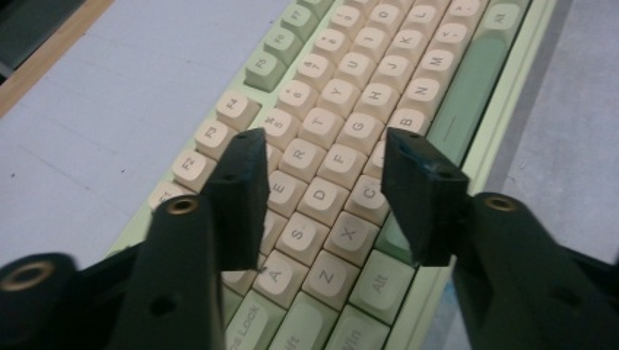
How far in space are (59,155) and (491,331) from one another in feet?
0.967

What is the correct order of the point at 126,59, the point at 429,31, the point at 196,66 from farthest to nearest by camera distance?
the point at 126,59 → the point at 196,66 → the point at 429,31

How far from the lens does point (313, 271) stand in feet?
0.407

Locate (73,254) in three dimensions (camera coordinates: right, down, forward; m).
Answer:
(-0.147, 0.049, 0.196)

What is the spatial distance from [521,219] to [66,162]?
284 mm

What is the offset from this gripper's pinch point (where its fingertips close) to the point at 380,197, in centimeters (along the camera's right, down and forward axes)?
(2.4, 1.4, 2.2)

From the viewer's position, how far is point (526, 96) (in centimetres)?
16.4

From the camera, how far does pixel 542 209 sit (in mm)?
139

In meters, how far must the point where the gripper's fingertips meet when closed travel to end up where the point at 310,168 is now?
0.038

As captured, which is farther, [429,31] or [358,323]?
[429,31]

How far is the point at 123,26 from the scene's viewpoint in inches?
11.86

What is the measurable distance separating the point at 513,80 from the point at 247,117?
13.0cm

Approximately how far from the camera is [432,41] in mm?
160

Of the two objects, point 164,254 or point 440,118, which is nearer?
point 164,254

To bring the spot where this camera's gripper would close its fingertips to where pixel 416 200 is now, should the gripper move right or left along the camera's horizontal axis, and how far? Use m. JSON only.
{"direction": "right", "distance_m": 0.024}

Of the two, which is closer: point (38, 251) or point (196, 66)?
point (38, 251)

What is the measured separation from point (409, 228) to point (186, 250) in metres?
0.060

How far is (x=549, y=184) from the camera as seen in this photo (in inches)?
5.62

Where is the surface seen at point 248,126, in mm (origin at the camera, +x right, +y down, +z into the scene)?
(-32, -26, 167)

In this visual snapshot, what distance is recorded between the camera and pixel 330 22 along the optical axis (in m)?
0.176

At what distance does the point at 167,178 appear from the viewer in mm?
156

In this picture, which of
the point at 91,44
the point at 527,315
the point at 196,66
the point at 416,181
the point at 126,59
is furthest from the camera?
the point at 91,44

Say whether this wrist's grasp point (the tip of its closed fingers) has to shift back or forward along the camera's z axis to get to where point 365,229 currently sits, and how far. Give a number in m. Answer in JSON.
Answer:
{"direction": "forward", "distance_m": 0.018}

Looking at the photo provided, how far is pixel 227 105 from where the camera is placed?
0.163 metres

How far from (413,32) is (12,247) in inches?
11.23

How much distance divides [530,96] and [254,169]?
156 mm

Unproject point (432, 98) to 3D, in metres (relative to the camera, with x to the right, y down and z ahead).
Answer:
(0.056, -0.035, 0.144)
